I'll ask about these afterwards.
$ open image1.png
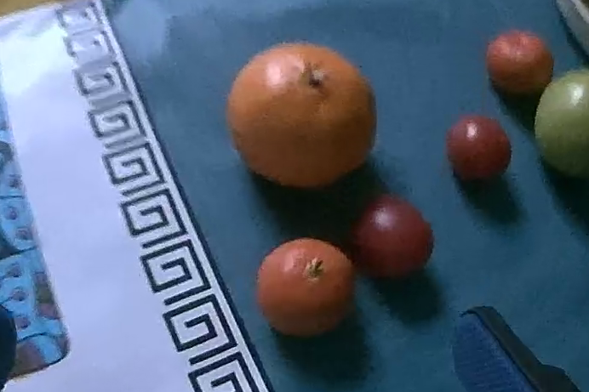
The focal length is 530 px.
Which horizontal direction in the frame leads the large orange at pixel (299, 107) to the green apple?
right
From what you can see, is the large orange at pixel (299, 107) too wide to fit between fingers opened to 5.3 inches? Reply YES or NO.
NO
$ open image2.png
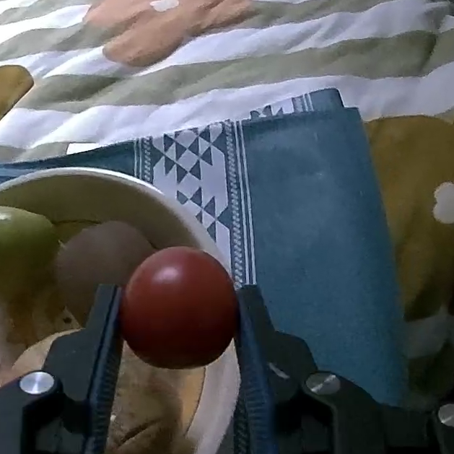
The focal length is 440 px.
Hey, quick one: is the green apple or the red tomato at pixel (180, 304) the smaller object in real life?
the red tomato
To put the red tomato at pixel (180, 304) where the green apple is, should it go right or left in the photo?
left
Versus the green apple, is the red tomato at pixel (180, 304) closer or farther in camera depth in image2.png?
closer
